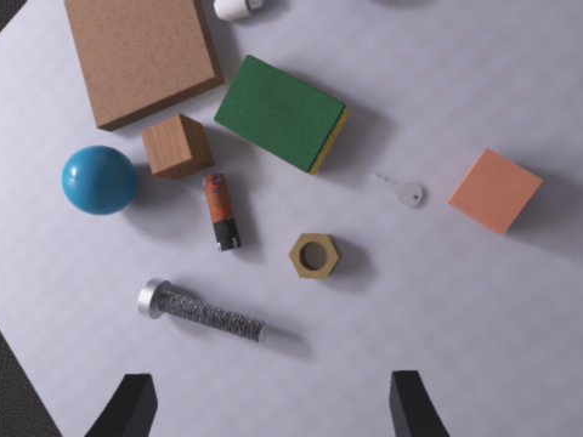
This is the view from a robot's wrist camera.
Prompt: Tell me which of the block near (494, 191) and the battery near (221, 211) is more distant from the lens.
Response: The battery

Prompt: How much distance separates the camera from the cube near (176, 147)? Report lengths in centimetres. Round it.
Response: Approximately 39 cm

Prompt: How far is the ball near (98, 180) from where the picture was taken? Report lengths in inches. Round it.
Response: Approximately 15 in

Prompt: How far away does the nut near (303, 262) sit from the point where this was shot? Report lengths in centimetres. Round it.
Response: Approximately 38 cm

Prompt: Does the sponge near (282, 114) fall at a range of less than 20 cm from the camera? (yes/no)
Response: No

